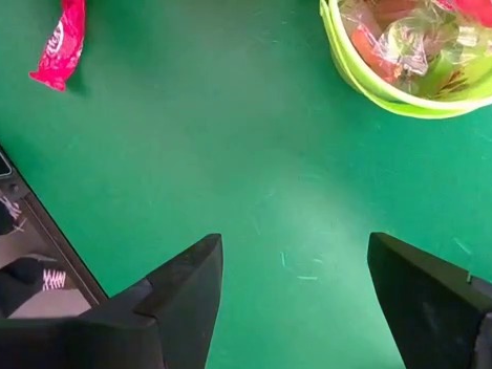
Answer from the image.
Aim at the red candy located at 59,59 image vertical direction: Up
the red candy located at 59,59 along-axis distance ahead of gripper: 8.5 inches
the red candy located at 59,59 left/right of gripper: Left
